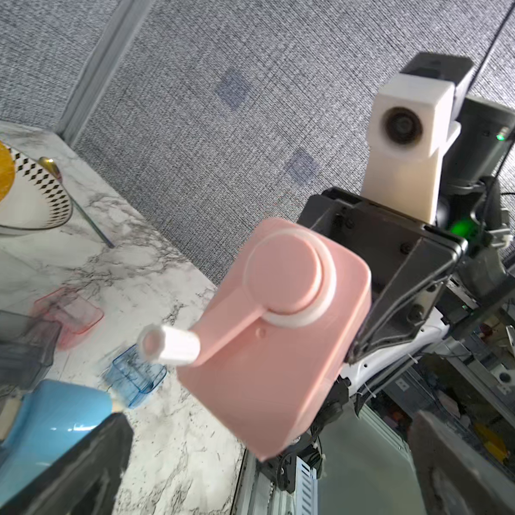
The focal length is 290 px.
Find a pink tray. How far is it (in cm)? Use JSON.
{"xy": [71, 312], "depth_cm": 36.8}
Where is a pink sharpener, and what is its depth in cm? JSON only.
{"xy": [283, 330], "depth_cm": 10.2}
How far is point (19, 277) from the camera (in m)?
0.349
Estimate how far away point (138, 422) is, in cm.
33.3
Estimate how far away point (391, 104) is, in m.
0.139
